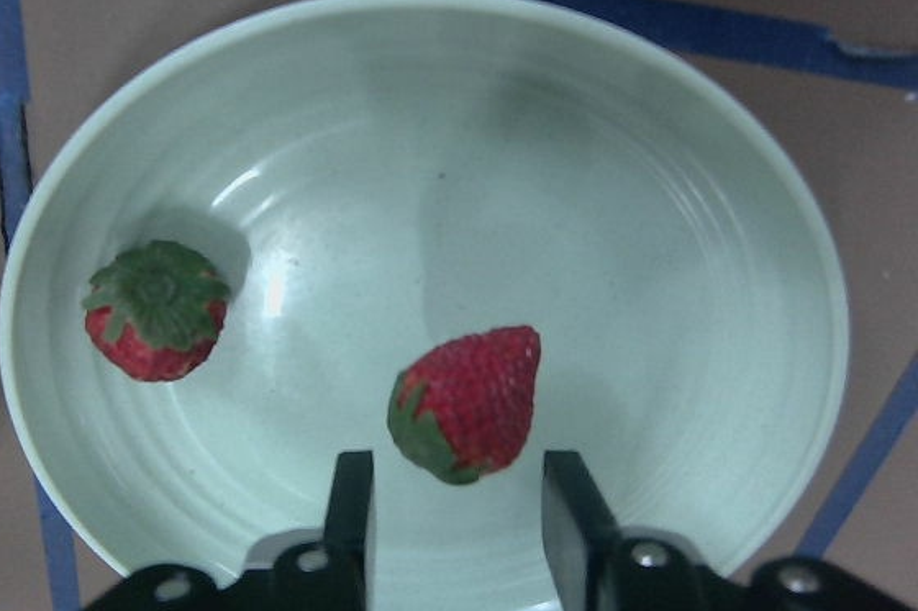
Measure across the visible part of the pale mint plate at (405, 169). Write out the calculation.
Real size ≈ 18.7 cm
Opposite edges: (43, 178), (814, 466)
Size in pixels = sqrt((814 - 43)^2 + (466 - 178)^2) = 823 px
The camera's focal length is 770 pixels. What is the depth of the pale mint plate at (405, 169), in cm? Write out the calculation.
Distance = focal length * real size / size in pixels = 770 * 18.7 / 823 = 17.5 cm
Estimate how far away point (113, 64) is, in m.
0.167
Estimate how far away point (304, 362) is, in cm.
20.2
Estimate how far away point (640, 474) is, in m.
0.216
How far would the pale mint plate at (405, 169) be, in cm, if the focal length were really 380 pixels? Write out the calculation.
Distance = focal length * real size / size in pixels = 380 * 18.7 / 823 = 8.6 cm
